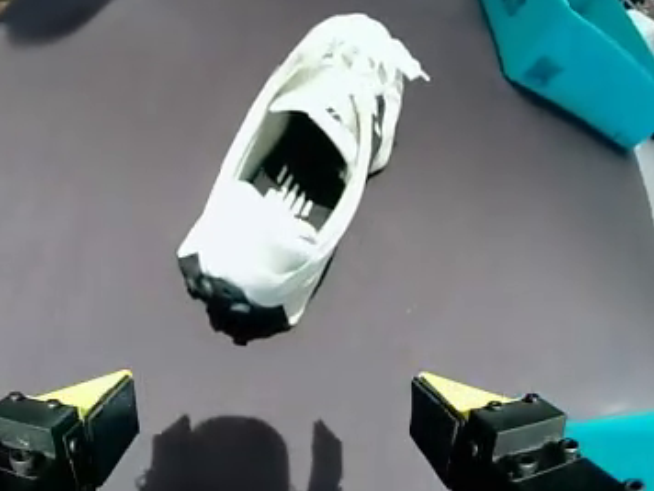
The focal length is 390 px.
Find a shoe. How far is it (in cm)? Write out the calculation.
Position in the image: (357, 76)
Endpoints: (234, 139), (355, 207)
Apparent size = sqrt((355 - 234)^2 + (207 - 139)^2) = 139 px
Actual size: about 7.7 cm
Distance = focal length * actual size / apparent size = 390 * 7.7 / 139 = 21.6 cm
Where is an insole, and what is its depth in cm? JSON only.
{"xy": [300, 171], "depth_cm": 25.9}
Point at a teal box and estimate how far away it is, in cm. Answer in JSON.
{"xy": [570, 45], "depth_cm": 31.9}
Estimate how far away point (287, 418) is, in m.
0.24
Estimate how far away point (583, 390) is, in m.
0.28
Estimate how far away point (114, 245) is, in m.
0.26
